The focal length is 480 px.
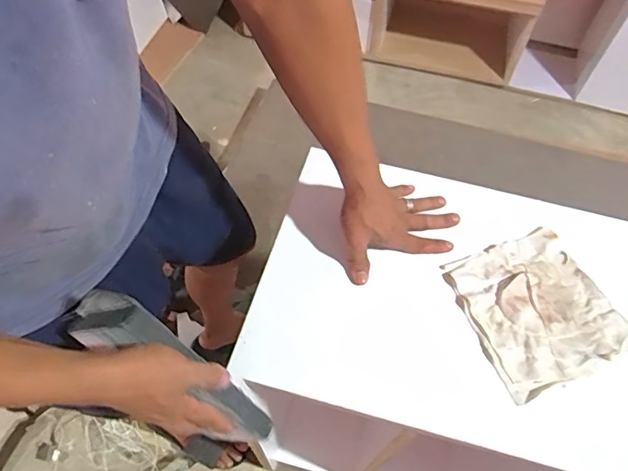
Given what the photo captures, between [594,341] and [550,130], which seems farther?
[550,130]

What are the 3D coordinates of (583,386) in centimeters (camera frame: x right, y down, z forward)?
(64.0, 35.8, 111.0)

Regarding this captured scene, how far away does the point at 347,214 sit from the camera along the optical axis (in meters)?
0.52

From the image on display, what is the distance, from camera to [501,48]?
5.947 ft

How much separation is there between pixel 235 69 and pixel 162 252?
1.62 meters

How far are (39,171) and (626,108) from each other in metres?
2.03

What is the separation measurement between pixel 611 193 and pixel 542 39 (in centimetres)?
88.2

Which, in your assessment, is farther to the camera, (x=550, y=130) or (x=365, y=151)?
(x=550, y=130)

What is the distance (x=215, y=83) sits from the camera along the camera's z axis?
1.98 m

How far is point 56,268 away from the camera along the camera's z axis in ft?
1.35

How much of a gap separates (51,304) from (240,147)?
1.19 metres

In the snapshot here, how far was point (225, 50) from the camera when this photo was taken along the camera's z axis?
6.649 ft

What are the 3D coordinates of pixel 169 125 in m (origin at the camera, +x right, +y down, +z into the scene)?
(-0.164, -0.125, 0.548)

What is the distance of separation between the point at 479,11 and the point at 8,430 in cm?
204.1

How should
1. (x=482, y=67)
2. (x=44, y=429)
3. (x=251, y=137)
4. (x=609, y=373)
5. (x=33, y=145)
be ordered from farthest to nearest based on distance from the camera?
(x=482, y=67) > (x=251, y=137) > (x=44, y=429) > (x=609, y=373) > (x=33, y=145)

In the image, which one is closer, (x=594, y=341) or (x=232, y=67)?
(x=594, y=341)

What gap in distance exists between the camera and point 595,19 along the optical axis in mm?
1797

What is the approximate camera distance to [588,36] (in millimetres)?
1841

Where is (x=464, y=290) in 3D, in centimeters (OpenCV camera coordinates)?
(17.6, 6.5, 55.2)

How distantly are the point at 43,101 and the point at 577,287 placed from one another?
0.56m

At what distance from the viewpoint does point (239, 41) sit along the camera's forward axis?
2.05 metres

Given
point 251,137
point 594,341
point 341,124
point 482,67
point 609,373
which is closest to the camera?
point 341,124

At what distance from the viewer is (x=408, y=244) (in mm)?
568
